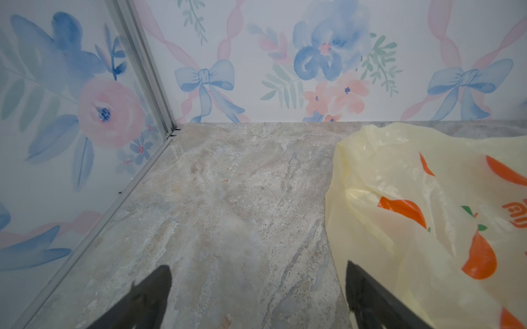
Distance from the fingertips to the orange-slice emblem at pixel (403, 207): 0.16 m.
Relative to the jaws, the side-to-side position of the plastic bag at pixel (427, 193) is 0.17 m right.
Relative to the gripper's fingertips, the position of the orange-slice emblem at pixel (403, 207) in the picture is higher.
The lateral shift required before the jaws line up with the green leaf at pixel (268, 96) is 0.02 m right.
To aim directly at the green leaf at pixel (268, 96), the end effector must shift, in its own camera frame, up.
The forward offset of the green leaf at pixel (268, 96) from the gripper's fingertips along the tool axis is 0.41 m.
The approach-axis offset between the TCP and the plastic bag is 0.09 m.
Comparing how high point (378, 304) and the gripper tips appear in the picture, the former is lower.
